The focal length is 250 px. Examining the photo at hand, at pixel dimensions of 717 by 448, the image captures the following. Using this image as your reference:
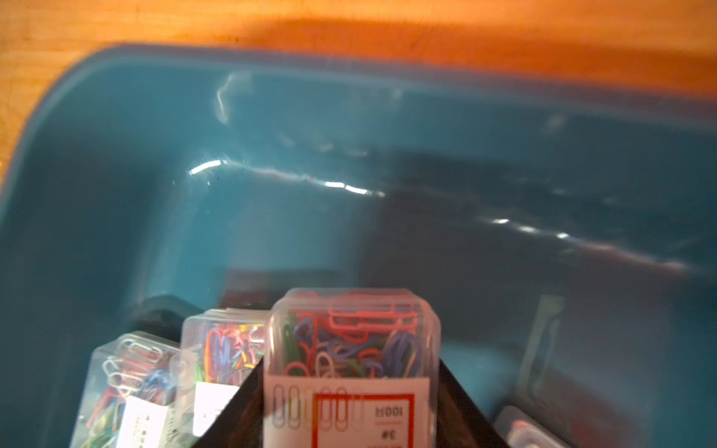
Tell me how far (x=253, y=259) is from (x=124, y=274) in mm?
78

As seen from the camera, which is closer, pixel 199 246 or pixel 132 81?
pixel 132 81

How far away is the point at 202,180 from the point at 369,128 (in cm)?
11.8

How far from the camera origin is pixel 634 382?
106 mm

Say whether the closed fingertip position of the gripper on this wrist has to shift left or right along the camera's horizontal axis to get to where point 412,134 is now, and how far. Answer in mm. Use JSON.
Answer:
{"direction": "right", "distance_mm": 21}

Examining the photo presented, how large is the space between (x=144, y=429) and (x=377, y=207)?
0.158m

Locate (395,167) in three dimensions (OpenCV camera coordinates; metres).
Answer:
(0.021, -0.022, 0.117)

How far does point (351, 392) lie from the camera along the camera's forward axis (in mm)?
67

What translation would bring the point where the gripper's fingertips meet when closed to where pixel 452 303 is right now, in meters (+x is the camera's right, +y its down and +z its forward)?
(0.050, -0.011, 0.029)

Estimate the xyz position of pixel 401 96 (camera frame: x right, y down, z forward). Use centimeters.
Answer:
(1.5, -3.4, 7.4)

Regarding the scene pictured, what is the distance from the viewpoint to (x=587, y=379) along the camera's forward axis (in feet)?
0.360

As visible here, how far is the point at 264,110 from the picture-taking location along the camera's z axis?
0.101 metres

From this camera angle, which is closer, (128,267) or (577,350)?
(577,350)

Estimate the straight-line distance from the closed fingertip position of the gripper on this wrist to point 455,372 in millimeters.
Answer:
60

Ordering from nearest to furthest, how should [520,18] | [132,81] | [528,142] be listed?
[528,142], [132,81], [520,18]

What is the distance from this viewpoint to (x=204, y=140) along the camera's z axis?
0.138 m

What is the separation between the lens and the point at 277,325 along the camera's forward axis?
7.0 centimetres

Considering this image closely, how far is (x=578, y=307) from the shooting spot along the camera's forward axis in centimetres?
11.3

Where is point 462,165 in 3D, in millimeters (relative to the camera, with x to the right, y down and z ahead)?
(44, -20, 100)

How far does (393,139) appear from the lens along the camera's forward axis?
95 millimetres

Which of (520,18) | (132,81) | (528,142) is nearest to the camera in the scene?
(528,142)

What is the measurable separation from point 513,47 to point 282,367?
0.176 metres

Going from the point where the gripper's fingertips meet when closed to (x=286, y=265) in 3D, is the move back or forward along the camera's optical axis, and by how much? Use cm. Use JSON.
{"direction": "forward", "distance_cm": 4.9}

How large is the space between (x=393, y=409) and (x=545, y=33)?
178 millimetres

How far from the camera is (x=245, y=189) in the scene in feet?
0.495

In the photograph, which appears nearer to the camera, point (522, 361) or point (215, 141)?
point (522, 361)

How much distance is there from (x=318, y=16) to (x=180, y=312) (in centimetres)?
19.4
